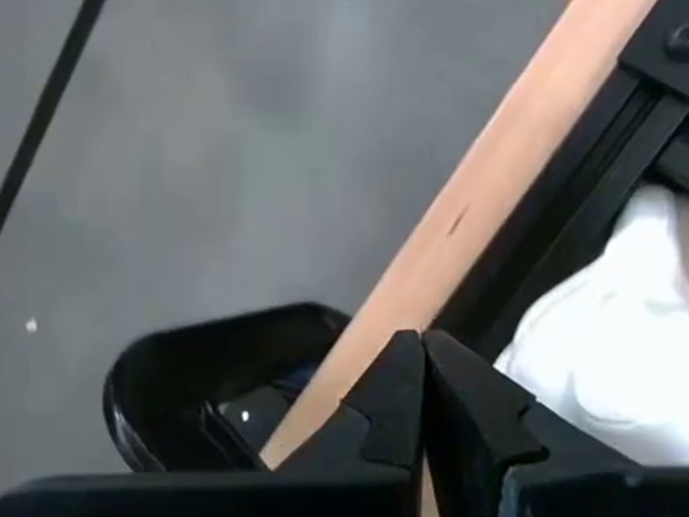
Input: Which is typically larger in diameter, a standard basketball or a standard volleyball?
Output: A standard basketball
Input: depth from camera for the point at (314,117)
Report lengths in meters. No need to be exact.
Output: 1.2
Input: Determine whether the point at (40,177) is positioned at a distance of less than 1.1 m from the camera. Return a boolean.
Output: False
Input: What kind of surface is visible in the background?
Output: A plain, smooth grey surface
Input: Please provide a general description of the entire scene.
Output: The photograph shows a black gripper at the bottom, with a long, pale wood-coloured strip running diagonally behind it. To the left is a black container with rounded corners, and to the right is a white, soft-looking item beside black bars. A plain grey surface fills much of the background.
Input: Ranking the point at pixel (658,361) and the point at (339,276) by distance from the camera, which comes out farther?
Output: point at (339,276)
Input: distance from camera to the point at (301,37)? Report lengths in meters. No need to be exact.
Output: 1.2
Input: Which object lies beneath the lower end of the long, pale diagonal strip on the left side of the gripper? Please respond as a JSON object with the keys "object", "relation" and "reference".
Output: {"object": "black tray-like container", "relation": "under", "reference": "lower end of the pale diagonal strip"}
